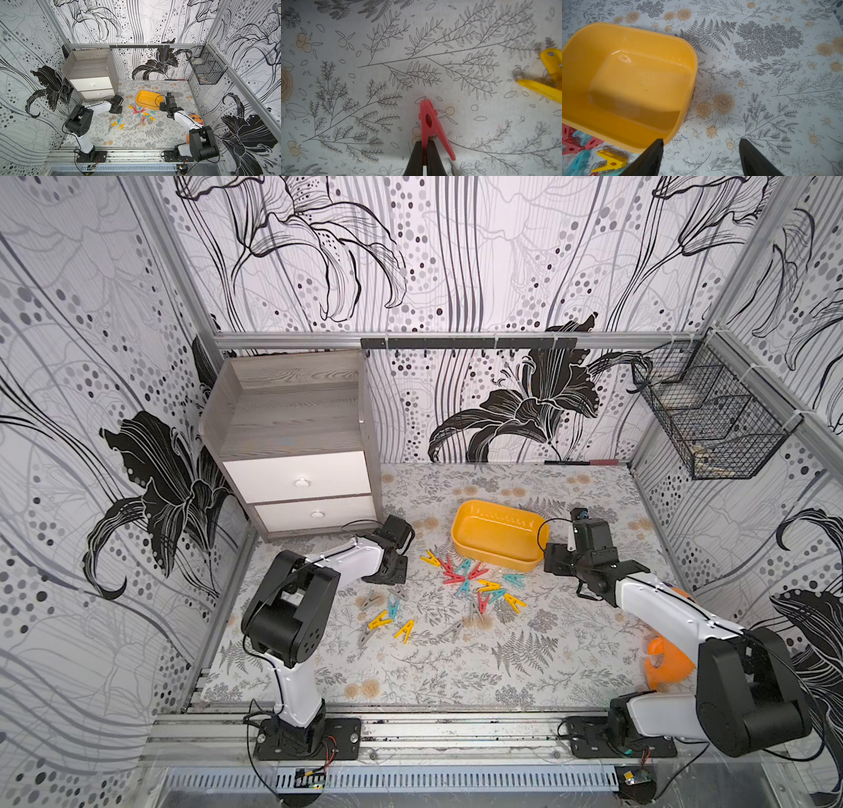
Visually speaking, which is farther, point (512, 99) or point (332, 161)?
point (332, 161)

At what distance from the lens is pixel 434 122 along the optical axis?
8.6 cm

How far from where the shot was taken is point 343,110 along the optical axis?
9.8 cm

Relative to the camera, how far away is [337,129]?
4.00 inches

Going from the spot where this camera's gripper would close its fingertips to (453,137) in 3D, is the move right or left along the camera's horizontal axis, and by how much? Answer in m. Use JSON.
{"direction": "right", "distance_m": 0.029}

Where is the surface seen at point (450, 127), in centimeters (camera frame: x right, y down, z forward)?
(2.6, 3.4, 9.1)

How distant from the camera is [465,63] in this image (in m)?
0.083

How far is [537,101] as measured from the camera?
83 millimetres

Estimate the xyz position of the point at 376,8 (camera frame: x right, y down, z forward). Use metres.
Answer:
(-0.039, -0.063, 0.084)

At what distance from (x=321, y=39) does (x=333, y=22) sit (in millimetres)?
19

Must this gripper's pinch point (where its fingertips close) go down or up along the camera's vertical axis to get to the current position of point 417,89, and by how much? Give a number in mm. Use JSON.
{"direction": "up", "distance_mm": 49}

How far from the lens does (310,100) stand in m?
0.100

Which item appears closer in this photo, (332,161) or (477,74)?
(477,74)

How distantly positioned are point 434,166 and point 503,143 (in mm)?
71

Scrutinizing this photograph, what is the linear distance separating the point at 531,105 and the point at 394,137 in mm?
125

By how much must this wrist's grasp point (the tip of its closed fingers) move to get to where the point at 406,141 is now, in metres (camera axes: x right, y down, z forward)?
(-0.016, -0.002, 0.001)

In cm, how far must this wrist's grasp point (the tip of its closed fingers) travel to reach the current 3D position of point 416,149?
1.6

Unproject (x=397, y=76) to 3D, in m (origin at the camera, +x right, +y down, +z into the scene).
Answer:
(-0.022, -0.009, 0.089)

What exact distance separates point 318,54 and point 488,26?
152mm

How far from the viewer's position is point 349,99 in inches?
3.78

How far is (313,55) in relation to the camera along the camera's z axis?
9.3 cm

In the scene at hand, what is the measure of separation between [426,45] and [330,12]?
8.9cm

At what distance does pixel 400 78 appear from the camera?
8.9 centimetres
